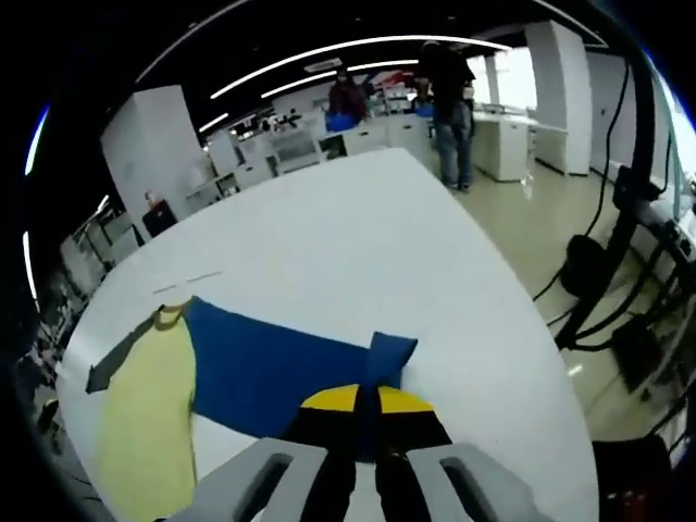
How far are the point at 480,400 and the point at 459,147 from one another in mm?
2184

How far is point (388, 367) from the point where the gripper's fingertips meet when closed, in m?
0.006

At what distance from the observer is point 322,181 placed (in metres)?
0.630

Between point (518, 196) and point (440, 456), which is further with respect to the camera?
point (518, 196)

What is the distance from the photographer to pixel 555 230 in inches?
53.58

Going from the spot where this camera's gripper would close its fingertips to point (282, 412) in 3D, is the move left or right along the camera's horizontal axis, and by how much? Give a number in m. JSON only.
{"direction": "left", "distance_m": 0.082}

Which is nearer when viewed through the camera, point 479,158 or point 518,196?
point 518,196

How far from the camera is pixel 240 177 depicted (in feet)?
6.412

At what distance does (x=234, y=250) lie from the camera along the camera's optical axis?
16.96 inches

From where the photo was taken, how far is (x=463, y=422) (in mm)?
137

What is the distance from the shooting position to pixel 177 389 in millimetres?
196

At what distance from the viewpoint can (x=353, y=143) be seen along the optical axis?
185.4cm

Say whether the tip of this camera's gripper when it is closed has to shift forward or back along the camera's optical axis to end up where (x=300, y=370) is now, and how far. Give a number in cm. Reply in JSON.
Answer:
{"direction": "forward", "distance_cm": 7.5}

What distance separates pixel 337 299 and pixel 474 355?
0.158 metres

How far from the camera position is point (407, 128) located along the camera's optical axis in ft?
5.830

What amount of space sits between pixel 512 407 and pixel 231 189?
3.200m

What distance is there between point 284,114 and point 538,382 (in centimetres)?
679.3

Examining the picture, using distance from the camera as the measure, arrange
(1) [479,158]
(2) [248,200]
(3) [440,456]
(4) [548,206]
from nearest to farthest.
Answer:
(3) [440,456] < (2) [248,200] < (4) [548,206] < (1) [479,158]

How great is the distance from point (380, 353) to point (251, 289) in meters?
0.252

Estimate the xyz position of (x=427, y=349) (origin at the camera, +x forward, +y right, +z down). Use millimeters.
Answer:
(192, 59, 62)

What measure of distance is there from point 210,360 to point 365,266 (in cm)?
23.4

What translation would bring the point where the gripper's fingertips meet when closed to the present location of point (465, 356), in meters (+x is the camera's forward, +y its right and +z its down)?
(0.049, 0.079, 0.011)

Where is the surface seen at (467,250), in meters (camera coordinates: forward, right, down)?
(0.275, 0.136, -0.037)

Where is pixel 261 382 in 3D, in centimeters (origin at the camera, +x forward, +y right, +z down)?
(19.9, -10.0, 10.3)

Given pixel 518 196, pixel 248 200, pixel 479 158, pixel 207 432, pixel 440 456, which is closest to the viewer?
pixel 440 456

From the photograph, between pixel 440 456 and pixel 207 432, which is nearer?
pixel 440 456

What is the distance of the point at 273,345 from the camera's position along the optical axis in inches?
9.11
